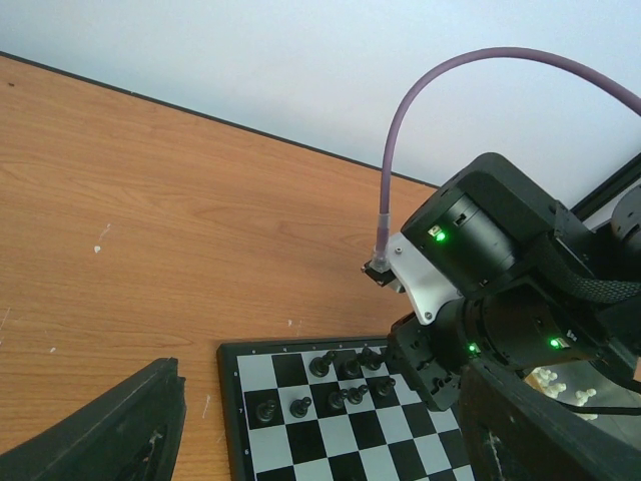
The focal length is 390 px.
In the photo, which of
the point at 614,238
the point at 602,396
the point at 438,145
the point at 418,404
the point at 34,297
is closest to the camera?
the point at 614,238

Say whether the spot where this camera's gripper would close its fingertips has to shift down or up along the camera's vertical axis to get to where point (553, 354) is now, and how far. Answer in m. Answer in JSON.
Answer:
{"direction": "down", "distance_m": 0.026}

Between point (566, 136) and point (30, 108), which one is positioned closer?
point (30, 108)

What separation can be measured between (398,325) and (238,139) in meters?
0.405

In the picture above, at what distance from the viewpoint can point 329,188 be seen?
613 millimetres

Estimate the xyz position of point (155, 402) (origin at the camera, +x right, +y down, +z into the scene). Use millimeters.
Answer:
(-33, 33, 80)

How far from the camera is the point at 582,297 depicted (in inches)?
7.34

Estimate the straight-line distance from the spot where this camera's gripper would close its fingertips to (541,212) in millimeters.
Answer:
163

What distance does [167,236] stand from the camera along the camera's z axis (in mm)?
426

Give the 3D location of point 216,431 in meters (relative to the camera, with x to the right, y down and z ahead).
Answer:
(-0.083, 0.156, 0.320)

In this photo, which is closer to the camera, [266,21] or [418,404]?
[418,404]

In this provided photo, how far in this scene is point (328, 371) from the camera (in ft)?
1.231

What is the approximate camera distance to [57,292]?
1.110 ft

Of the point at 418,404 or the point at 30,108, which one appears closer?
the point at 418,404

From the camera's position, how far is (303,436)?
330mm

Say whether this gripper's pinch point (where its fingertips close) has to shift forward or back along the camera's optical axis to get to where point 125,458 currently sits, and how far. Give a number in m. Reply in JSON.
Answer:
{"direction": "back", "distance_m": 0.026}

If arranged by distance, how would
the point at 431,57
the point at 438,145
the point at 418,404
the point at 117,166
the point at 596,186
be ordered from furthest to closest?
1. the point at 596,186
2. the point at 438,145
3. the point at 431,57
4. the point at 117,166
5. the point at 418,404

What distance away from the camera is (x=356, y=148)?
0.724 m

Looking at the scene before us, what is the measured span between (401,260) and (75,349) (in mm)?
272

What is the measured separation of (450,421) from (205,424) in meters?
0.246

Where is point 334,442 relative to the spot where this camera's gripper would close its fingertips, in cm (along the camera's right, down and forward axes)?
(1.3, 13.9, 24.2)

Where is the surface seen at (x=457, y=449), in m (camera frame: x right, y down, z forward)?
(0.138, 0.205, 0.384)

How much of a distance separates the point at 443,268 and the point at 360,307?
0.260 metres

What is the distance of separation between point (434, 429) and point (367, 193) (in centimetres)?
37.4

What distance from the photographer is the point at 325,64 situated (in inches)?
23.51

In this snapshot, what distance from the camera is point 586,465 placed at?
0.052 metres

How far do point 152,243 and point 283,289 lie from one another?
150 millimetres
